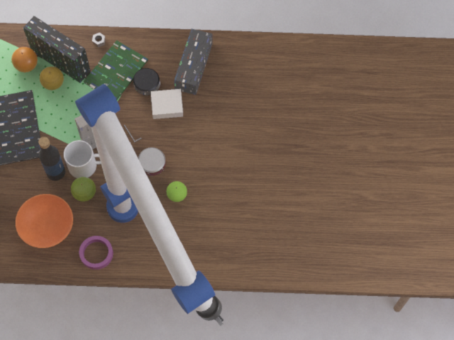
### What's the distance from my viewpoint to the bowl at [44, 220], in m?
2.91m

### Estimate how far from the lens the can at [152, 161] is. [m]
2.96m

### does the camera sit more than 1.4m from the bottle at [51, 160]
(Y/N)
Y

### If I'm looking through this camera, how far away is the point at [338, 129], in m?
3.05m

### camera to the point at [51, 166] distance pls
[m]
2.86m

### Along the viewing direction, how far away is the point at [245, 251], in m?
2.89m

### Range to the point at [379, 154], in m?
3.02m

